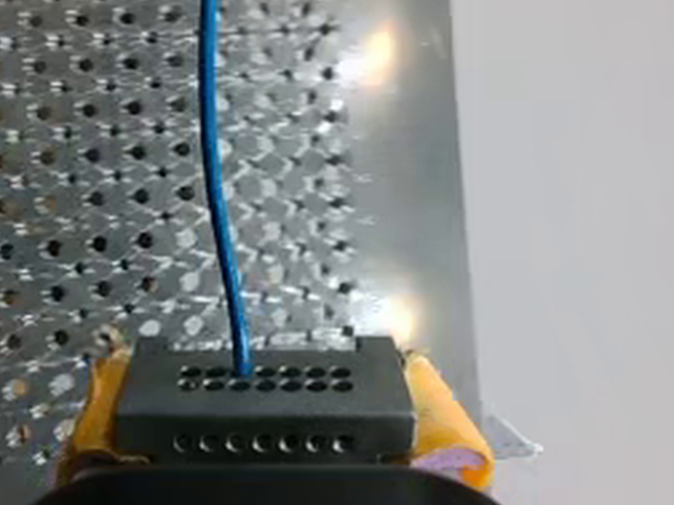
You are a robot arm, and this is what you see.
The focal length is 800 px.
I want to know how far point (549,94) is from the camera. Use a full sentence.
From where the picture was taken, point (549,94) is about 40.9 centimeters away.
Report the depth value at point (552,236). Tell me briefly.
Along the camera's viewing axis, point (552,236) is 41.0 centimeters out.
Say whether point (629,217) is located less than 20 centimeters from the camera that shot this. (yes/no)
No.
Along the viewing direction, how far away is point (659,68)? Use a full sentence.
From the viewpoint of this photo, point (659,68) is 42.2 centimeters away.
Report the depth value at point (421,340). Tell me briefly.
In camera coordinates, point (421,340) has a depth of 38.2 centimeters.
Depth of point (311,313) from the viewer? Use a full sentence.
In this image, the depth of point (311,313) is roughly 37.0 centimeters.
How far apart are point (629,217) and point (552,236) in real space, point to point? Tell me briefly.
The estimated distance from point (552,236) to point (629,217) is 4.1 centimeters.
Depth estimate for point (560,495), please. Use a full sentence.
The distance between the camera and point (560,495) comes out to 41.6 centimeters.
